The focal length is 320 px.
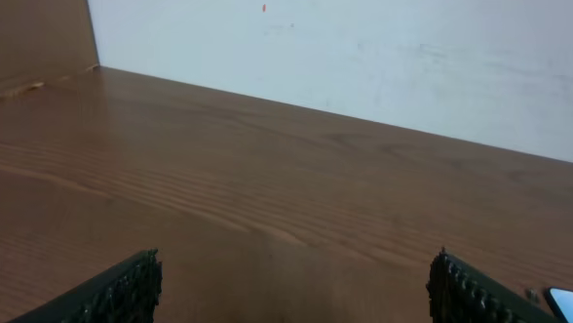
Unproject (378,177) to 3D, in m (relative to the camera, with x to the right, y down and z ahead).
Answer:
(0.131, 0.022, 0.445)

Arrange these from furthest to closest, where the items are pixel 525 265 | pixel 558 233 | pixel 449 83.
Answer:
pixel 449 83, pixel 558 233, pixel 525 265

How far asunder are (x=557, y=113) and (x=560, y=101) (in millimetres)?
21

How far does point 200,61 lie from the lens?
0.63 meters

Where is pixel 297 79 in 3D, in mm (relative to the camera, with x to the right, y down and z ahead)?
(22, -156, 601)

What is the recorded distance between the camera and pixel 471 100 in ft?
1.79

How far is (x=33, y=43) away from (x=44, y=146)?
0.26 meters

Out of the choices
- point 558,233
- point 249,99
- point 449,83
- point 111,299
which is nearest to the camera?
point 111,299

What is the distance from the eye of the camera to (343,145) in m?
0.51

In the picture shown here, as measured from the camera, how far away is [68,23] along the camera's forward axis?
605mm

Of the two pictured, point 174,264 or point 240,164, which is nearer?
point 174,264

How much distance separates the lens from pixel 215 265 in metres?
0.29

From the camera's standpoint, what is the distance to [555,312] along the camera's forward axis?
28.3cm

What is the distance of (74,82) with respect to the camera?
606 mm

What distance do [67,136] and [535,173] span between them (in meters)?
0.73

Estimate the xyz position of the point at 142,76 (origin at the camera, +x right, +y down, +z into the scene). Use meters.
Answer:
(-0.299, -0.177, 0.666)

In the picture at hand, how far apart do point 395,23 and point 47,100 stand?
589 mm

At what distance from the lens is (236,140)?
1.602 ft

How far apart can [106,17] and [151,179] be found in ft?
1.44

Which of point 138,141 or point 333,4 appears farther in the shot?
point 333,4

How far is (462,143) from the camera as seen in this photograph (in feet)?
1.88

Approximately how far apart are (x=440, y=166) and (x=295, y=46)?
324 millimetres
